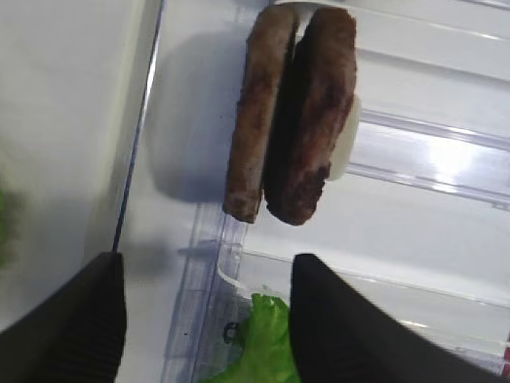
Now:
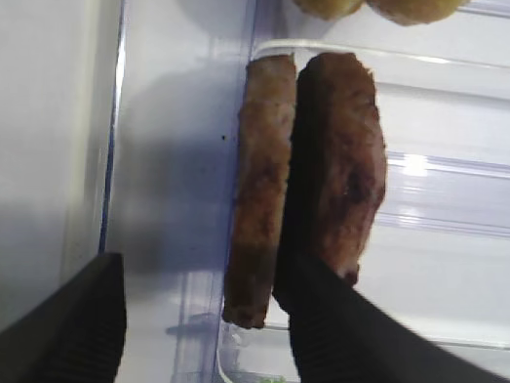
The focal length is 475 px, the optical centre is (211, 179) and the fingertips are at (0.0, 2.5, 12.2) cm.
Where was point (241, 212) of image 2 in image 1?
[241, 110]
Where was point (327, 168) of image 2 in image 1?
[310, 84]
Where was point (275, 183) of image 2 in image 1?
[268, 87]
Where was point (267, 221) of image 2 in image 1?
[260, 117]
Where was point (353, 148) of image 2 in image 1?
[331, 67]
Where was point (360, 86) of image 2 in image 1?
[343, 26]
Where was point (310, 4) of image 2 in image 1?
out of view
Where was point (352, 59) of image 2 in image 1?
[343, 11]
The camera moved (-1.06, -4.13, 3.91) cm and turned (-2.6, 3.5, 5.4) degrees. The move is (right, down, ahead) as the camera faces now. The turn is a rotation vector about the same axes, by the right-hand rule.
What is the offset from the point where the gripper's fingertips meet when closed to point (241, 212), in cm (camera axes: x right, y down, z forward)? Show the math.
In image 1: (241, 110)
Lens distortion: small
Corrected for the turn = (241, 110) rotated by (2.6, -3.5, -5.4) degrees = (204, 87)
Parallax in y = 87 − 212 = -125 px
Pixels from centre = 87 − 179 = -92 px
Depth = (focal length × move down − pixels from centre × move ahead) / parallax = (475 × (-4.13) − (-92) × 3.91) / (-125) = (-1961.75 − (-359.72)) / (-125) = -1602.03 / (-125) = 12.8 cm
Right of the camera = (x − centre x) × depth / focal length = (241 − 211) × 12.8 / 475 = 0.8 cm
Down from the camera = (y − centre y) × depth / focal length = (212 − 179) × 12.8 / 475 = 0.9 cm
From the fingertips = (right, down, depth) − fingertips = (0.8, 0.9, 12.8) − (0.0, 2.5, 12.2) = (0.8, -1.6, 0.6) cm
Between the fingers? maybe
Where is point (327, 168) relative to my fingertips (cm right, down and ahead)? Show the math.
In image 1: (310, 84)
Lens distortion: small
Corrected for the turn = (310, 84) rotated by (2.6, -3.5, -5.4) degrees = (271, 55)
Parallax in y = 55 − 168 = -113 px
Pixels from centre = 55 − 179 = -124 px
Depth = (focal length × move down − pixels from centre × move ahead) / parallax = (475 × (-4.13) − (-124) × 3.91) / (-113) = (-1961.75 − (-484.84)) / (-113) = -1476.91 / (-113) = 13.1 cm
Right of the camera = (x − centre x) × depth / focal length = (327 − 211) × 13.1 / 475 = 3.2 cm
Down from the camera = (y − centre y) × depth / focal length = (168 − 179) × 13.1 / 475 = -0.3 cm
From the fingertips = (right, down, depth) − fingertips = (3.2, -0.3, 13.1) − (0.0, 2.5, 12.2) = (3.2, -2.8, 0.9) cm
Between the fingers? no
